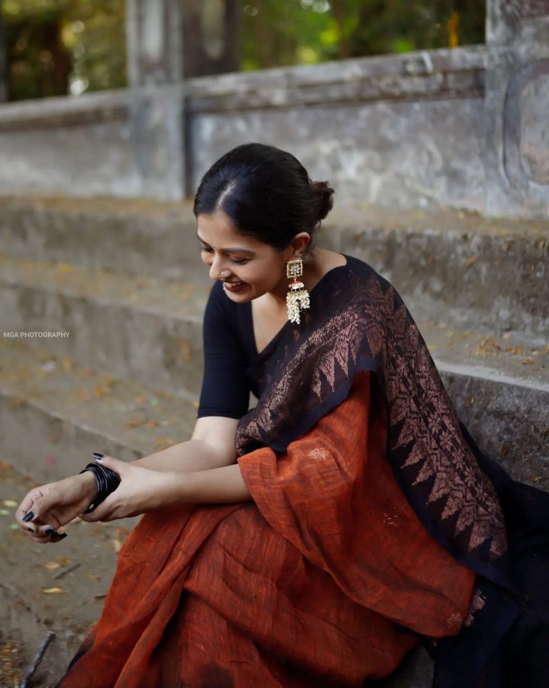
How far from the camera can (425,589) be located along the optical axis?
1943 millimetres

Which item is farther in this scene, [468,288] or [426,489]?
[468,288]

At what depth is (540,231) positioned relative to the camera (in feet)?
10.2

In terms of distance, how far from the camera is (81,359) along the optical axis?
435 centimetres

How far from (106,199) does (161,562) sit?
4.23 metres

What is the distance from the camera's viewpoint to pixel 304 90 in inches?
172

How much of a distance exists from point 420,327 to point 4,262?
11.5ft

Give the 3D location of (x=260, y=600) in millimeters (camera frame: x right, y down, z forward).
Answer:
(-34, 612, 1854)

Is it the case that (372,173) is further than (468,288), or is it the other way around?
(372,173)

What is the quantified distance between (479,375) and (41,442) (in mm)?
2199

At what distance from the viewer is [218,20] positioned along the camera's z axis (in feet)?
18.2

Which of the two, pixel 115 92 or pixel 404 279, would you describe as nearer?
pixel 404 279

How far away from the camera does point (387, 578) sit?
194 centimetres

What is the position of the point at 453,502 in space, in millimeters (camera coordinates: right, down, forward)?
(463, 410, 2016)

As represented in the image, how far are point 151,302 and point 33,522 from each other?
2230mm

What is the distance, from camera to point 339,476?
1.85m

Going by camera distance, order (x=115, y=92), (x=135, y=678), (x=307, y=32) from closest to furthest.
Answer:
(x=135, y=678) < (x=115, y=92) < (x=307, y=32)

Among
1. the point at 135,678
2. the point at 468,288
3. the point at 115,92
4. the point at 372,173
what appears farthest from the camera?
the point at 115,92

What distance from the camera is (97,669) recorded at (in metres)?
1.97

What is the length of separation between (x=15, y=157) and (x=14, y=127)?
25 cm

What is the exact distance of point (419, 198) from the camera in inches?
156

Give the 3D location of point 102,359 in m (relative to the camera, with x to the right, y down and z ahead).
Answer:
(-0.93, 0.09, 4.21)

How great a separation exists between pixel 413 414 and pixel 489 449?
607mm
